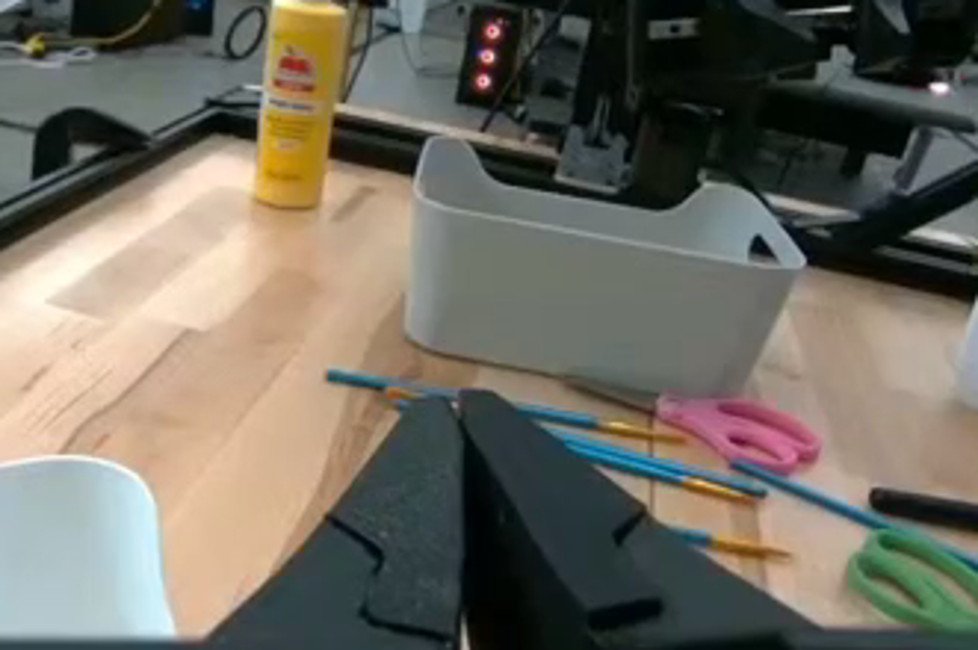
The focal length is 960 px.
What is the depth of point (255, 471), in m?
0.38
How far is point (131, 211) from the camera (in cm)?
61.8
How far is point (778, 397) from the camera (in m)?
0.51
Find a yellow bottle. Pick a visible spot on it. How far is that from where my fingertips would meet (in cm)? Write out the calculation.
Where the fingertips would meet: at (448, 435), depth ≈ 11.0 cm
Yellow bottle: at (302, 81), depth ≈ 62.6 cm
Forward = object depth - fingertip depth = 62.6 - 11.0 = 51.6 cm
Right of the fingertips ≈ -4.7 cm
Down from the fingertips ≈ -14.1 cm
Total distance = √(forward² + right² + down²) = √(51.6² + (-4.7)² + (-14.1)²) = 53.7 cm
